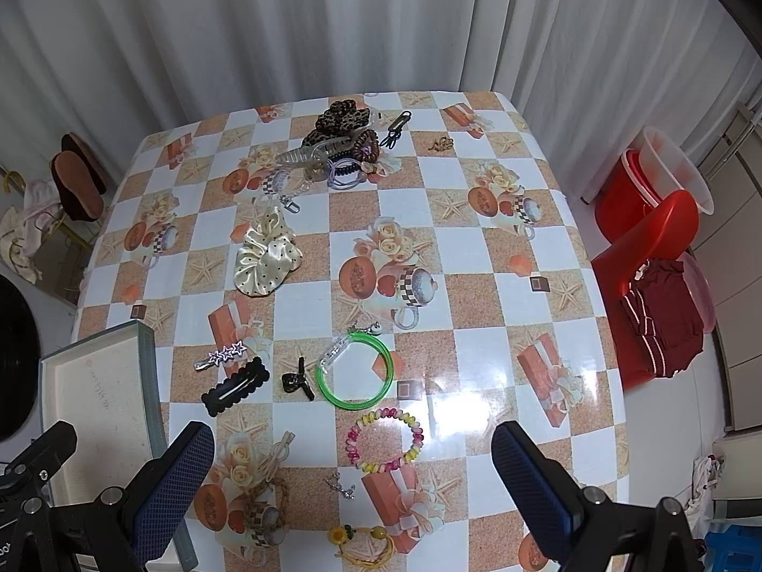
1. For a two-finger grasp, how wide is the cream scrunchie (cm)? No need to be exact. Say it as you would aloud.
Nine centimetres.
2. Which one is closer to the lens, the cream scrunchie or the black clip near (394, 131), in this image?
The cream scrunchie.
